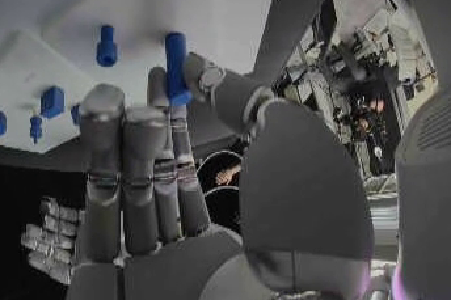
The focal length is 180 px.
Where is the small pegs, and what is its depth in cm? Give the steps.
Location: (106, 45)
Opposite edges: (106, 25), (106, 67)
Size in pixels = 67 - 25 = 42 px
Physical size ~ 2.1 cm
Distance = focal length * physical size / size in pixels = 180 * 2.1 / 42 = 9.0 cm
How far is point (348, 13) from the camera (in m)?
1.48
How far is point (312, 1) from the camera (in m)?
0.13
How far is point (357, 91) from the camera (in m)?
1.85
